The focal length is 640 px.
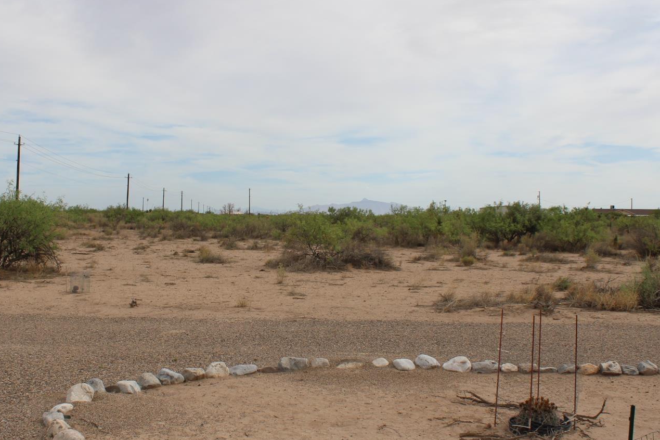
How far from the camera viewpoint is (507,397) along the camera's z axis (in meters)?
7.17

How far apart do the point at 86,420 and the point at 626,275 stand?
18.5 meters

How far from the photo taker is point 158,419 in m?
5.99

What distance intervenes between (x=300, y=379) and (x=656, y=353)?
17.7 feet

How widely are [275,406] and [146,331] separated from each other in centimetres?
485

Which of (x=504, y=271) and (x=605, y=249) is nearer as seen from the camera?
(x=504, y=271)

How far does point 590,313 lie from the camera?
43.2 ft

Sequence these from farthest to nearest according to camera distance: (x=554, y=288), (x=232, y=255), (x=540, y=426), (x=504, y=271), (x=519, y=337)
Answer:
(x=232, y=255) → (x=504, y=271) → (x=554, y=288) → (x=519, y=337) → (x=540, y=426)

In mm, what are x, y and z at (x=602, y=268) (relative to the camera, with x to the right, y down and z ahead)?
(9409, 1674, 22733)

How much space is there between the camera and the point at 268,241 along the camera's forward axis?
33430 mm

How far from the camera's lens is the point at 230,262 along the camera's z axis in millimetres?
23620

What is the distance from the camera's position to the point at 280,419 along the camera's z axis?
6134mm

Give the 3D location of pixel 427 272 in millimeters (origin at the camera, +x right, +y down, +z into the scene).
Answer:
(3170, 1738, 21207)

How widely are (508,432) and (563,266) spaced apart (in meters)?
18.9

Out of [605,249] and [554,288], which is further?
[605,249]

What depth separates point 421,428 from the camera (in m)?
6.00

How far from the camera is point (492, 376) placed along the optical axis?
806 cm

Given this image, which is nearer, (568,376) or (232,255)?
(568,376)

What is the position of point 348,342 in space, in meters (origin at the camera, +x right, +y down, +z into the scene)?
(0.29, 1.93, 10.08)

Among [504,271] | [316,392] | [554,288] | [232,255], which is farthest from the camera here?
[232,255]

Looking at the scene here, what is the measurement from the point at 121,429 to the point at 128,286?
11.6 m

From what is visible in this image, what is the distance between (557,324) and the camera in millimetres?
12134

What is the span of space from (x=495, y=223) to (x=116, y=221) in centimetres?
2855
